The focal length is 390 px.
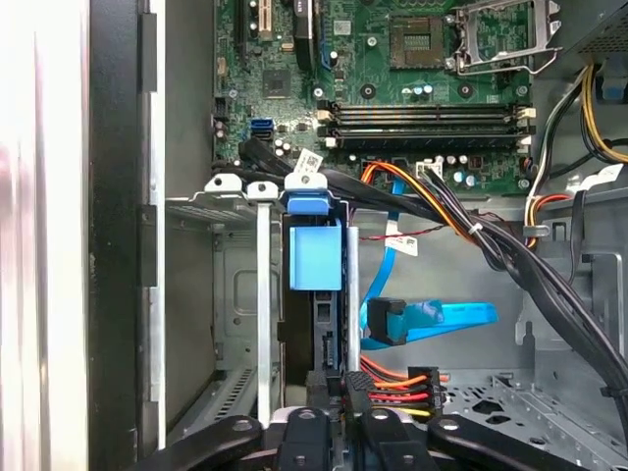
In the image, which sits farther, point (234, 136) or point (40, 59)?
point (40, 59)

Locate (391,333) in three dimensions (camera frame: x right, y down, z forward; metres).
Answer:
(0.041, 0.048, 0.200)

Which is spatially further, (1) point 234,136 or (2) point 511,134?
(1) point 234,136

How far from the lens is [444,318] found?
0.655 ft

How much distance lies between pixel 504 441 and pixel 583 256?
0.191 meters

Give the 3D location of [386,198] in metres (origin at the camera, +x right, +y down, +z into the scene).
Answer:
(0.046, -0.026, 0.243)

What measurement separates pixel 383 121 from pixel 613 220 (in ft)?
0.526

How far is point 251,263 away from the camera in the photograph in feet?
1.044

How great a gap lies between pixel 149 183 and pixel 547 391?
0.304m

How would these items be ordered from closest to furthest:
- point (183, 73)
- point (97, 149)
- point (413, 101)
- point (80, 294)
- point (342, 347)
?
point (97, 149) < point (342, 347) < point (183, 73) < point (413, 101) < point (80, 294)

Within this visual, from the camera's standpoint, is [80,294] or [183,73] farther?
[80,294]

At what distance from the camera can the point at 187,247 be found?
25.4cm

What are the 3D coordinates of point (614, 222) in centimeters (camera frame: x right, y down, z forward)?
(17.0, -1.0, 21.6)

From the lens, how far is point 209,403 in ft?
0.765

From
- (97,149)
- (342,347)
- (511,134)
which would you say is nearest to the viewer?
(97,149)

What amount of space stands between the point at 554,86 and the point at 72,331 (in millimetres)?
448

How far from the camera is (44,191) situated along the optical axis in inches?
12.98

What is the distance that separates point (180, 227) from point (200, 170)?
0.050m

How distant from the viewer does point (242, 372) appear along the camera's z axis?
296 millimetres

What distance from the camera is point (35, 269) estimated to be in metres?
0.329

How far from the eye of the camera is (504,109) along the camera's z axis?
0.294 meters

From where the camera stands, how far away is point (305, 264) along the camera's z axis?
0.527 feet

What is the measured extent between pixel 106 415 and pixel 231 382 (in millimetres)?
130
